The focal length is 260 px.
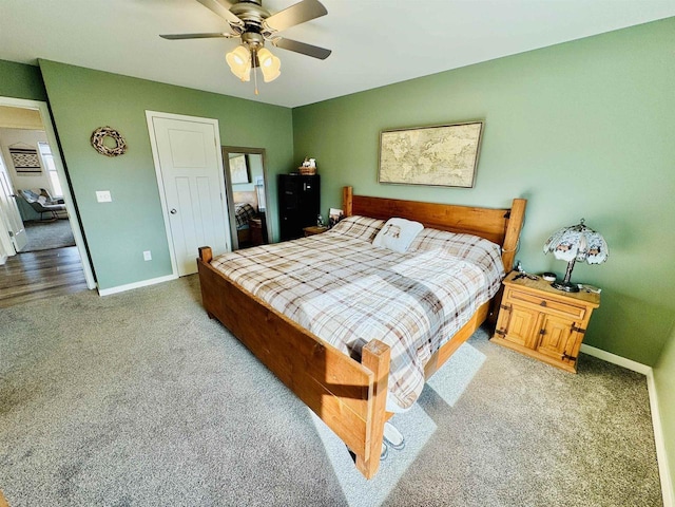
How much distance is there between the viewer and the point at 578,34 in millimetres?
1945

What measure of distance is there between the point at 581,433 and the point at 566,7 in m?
2.58

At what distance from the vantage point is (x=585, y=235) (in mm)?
1939

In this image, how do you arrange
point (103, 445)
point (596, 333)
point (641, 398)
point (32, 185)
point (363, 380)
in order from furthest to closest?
point (32, 185), point (596, 333), point (641, 398), point (103, 445), point (363, 380)

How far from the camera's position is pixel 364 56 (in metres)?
2.40

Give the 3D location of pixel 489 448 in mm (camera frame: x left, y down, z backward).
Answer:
(-836, 1068, -1446)

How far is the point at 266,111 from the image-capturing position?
13.6 ft

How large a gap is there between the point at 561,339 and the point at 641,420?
1.86 feet

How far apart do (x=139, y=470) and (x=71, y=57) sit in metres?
3.46

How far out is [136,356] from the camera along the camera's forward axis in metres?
2.15

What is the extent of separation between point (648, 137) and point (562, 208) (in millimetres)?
639

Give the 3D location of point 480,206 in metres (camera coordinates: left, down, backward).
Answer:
(-1.47, -0.48, -2.71)

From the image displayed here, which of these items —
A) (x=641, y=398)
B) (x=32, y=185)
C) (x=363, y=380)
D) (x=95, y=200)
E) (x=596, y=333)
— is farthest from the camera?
(x=32, y=185)

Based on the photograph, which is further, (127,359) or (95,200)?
(95,200)

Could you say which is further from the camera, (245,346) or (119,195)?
(119,195)

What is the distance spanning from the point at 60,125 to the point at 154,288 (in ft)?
6.38

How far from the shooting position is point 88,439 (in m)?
1.48

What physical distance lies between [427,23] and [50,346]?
393 cm

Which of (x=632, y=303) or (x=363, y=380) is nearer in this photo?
(x=363, y=380)

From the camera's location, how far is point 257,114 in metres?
4.06

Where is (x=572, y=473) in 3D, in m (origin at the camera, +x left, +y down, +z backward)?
(-1.18, 1.10, -1.32)

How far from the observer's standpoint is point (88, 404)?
171 centimetres

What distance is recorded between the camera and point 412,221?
10.3 ft
